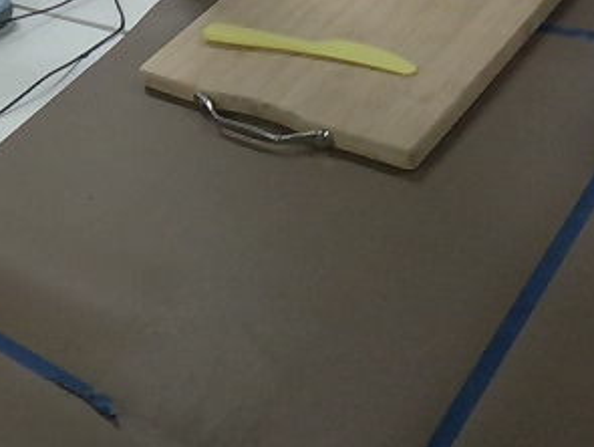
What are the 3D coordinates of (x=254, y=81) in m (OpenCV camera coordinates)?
(-0.029, -0.101, 0.662)

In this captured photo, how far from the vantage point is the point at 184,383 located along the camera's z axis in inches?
20.15

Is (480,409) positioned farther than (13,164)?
No

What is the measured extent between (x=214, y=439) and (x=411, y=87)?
271 millimetres

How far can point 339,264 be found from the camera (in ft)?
1.82

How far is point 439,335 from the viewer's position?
510mm

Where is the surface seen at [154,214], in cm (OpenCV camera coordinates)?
(-9.3, -0.5, 60.9)

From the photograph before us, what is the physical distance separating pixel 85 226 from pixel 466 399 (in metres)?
0.27

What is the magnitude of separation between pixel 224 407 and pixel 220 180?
0.580 feet

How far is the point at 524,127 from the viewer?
611mm

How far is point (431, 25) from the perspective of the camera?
0.68 m

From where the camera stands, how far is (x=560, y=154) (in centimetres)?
58.9

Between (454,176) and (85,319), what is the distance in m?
0.24

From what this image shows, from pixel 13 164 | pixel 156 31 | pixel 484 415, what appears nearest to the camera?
pixel 484 415

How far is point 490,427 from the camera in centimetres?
46.7

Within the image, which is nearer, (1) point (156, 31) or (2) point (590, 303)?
(2) point (590, 303)

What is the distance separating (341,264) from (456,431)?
12.2 centimetres

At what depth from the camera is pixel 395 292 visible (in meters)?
0.53

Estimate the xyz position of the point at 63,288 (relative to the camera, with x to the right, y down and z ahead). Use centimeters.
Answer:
(-14.4, 4.1, 57.4)

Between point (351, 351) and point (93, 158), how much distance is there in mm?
255

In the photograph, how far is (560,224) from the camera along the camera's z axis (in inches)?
21.67

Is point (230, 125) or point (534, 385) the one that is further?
point (230, 125)

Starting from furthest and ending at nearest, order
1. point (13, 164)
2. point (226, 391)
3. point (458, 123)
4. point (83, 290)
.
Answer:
point (13, 164) > point (458, 123) > point (83, 290) > point (226, 391)
